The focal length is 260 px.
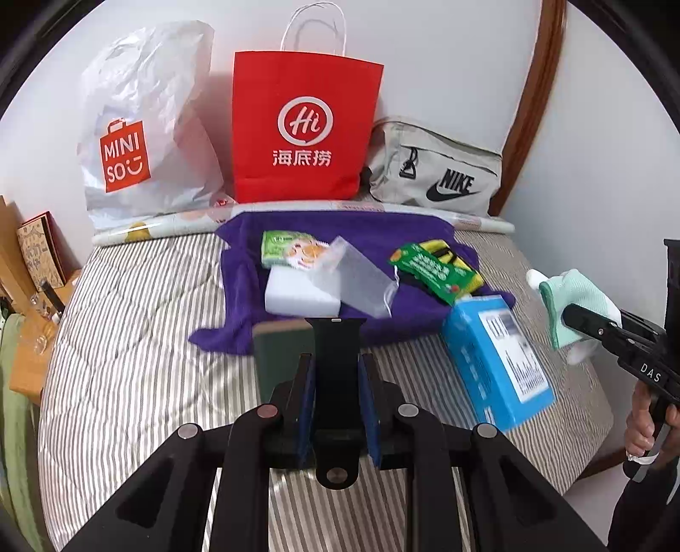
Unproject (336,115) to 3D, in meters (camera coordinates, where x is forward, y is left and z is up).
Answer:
(0.337, -0.001, 0.280)

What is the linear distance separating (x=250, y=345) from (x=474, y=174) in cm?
53.1

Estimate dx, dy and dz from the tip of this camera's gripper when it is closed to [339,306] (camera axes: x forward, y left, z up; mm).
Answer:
(144, -4, 23)

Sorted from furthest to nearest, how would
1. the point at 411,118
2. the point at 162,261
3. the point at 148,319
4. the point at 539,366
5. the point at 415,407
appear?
the point at 411,118 → the point at 162,261 → the point at 148,319 → the point at 539,366 → the point at 415,407

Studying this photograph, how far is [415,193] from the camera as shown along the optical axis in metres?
0.46

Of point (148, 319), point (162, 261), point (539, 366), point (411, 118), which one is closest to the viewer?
point (539, 366)

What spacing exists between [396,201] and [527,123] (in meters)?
0.52

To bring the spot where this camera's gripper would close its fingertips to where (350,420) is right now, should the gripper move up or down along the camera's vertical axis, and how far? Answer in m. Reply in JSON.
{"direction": "down", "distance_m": 0.021}

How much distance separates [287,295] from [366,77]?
0.35 metres

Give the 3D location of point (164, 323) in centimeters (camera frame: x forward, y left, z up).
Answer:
(25.6, 19.9, -3.3)

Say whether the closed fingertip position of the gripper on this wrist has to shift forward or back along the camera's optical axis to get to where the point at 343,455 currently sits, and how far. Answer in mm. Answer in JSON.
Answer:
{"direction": "back", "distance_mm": 33}

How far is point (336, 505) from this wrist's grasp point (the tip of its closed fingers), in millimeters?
151

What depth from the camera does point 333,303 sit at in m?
0.27

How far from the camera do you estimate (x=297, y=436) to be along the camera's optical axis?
68 mm

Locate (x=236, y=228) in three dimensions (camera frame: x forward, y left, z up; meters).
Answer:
(0.330, 0.134, 0.091)

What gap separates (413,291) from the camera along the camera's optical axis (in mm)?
344

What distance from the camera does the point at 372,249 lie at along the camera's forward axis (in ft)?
1.29

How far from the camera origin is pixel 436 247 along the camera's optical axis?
373 mm

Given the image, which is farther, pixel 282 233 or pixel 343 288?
pixel 282 233

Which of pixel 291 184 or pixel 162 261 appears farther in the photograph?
pixel 291 184

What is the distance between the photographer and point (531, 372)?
8.63 inches

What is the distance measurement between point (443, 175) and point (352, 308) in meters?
0.35

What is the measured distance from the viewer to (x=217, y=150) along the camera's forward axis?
1.209ft

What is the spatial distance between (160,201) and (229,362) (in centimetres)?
26.5

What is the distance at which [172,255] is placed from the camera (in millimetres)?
324

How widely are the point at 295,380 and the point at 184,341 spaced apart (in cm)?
21.5
